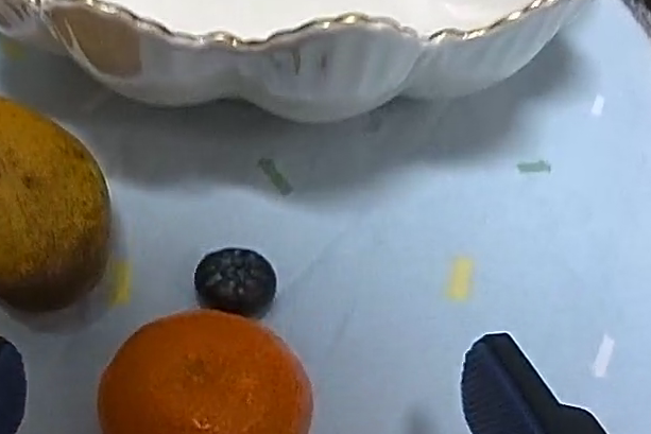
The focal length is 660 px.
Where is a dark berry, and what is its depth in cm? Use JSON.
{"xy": [235, 278], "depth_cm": 16.8}
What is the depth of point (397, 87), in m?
0.17
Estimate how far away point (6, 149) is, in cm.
16.8
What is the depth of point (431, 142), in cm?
21.9
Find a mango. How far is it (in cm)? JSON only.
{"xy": [11, 201], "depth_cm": 16.0}
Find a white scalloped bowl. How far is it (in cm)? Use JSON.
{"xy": [275, 68], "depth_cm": 16.2}
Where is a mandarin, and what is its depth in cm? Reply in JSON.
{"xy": [203, 408], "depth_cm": 12.1}
